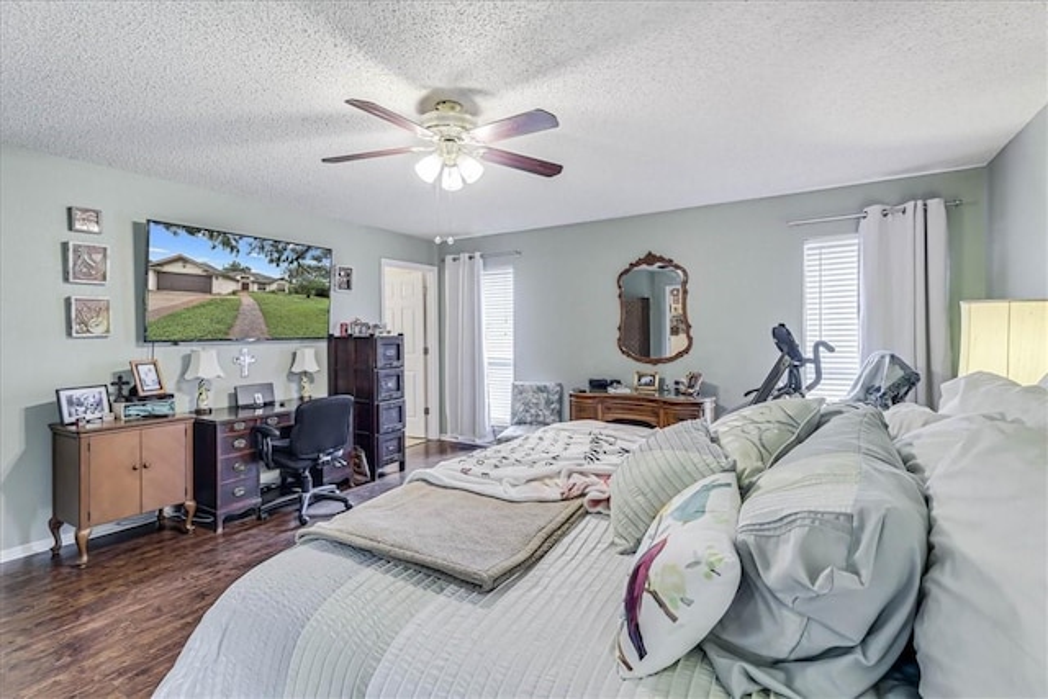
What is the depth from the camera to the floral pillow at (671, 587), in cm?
96.0
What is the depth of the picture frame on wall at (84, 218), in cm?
343.8
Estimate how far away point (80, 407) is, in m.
3.344
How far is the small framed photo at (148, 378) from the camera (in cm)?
368.9
